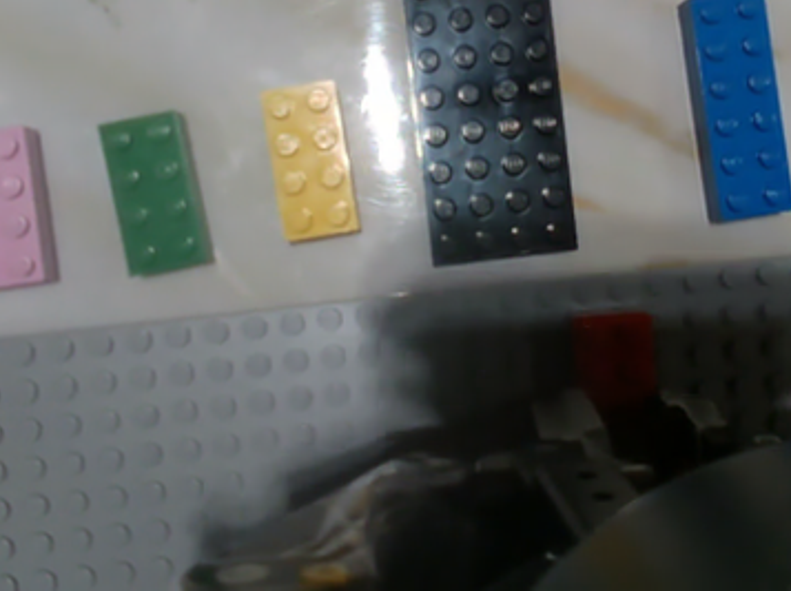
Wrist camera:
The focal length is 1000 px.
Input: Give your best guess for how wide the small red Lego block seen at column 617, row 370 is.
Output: 1.6 centimeters
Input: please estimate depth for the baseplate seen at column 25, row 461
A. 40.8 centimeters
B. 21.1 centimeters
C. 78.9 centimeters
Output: B.
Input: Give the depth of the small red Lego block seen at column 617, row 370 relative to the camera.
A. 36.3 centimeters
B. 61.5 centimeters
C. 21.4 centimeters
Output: C.
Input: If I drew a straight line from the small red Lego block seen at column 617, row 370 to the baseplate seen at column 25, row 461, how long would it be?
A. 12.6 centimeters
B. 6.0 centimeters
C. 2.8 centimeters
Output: A.
